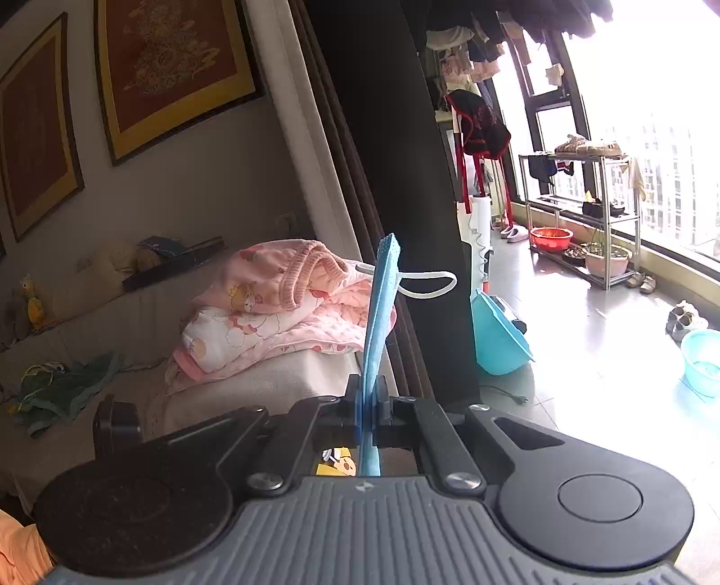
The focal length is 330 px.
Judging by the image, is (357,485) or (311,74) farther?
(311,74)

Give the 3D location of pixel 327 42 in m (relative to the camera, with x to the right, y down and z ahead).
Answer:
(-0.085, -0.614, 0.617)

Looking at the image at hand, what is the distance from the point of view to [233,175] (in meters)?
1.08

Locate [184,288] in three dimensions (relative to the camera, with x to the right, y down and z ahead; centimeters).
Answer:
(-57.9, -4.5, 97.4)

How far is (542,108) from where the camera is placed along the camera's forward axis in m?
2.07

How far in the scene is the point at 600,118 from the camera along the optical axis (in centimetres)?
153.3

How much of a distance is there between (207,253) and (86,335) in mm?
680

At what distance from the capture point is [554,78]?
5.222 feet

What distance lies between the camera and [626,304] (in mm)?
1347

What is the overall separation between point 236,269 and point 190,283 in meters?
0.61

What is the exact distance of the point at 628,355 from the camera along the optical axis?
1058mm

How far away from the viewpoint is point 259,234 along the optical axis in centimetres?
116.8

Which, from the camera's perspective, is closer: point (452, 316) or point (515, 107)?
point (452, 316)

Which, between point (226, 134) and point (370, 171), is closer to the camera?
point (370, 171)

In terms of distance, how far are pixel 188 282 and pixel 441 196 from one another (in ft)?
2.65

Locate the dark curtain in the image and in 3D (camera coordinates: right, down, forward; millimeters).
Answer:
(392, 180), at (69, -298, 784)

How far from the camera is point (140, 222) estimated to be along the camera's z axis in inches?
43.45

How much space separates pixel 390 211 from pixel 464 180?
1.776 ft

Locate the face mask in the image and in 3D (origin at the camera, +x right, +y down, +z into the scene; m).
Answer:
[380, 315], at (0.007, 0.005, 0.129)
